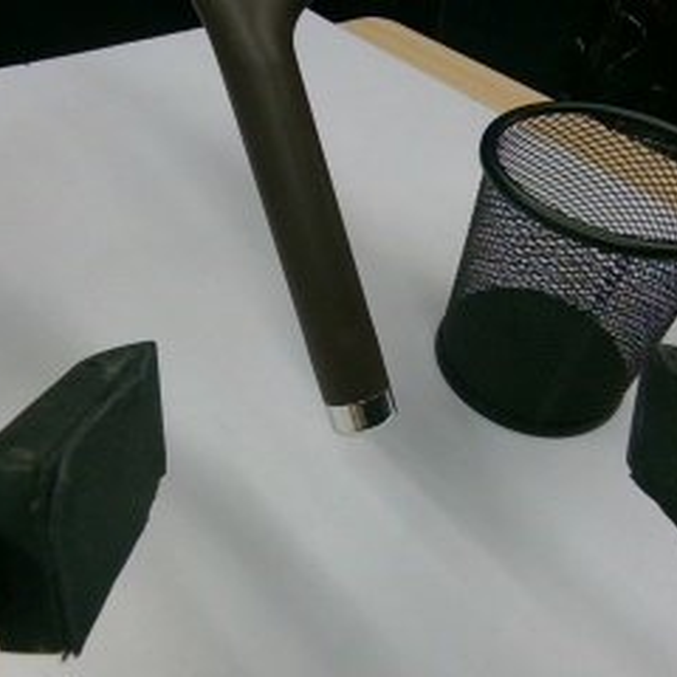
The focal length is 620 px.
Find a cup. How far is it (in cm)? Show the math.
Position in the image: (616, 204)
Endpoints: (457, 392), (665, 121)
Span in the image = √((665 − 457)² + (392 − 121)²) = 342 px
Actual span ≈ 12.6 cm
Distance = focal length × actual span ÷ span in the image = 620 × 12.6 ÷ 342 = 22.8 cm
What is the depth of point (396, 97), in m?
0.438
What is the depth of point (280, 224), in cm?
15.0
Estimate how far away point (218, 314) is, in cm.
27.5
